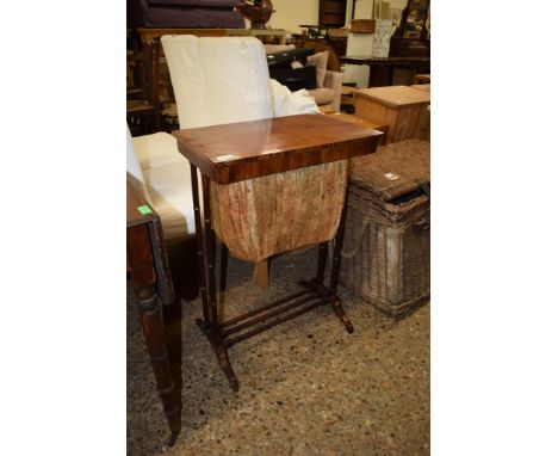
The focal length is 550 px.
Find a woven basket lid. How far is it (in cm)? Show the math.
Pixel: (394, 170)
Edge pixels: (351, 180), (429, 159)
Apparent size = sqrt((429 - 351)^2 + (180 - 159)^2) = 81 px
Actual size ≈ 33.0 cm
Distance from the camera = focal length * actual size / apparent size = 550 * 33.0 / 81 = 224.1 cm
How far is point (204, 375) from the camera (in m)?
1.94
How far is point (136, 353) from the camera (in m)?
2.01
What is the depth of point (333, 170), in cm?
183.3
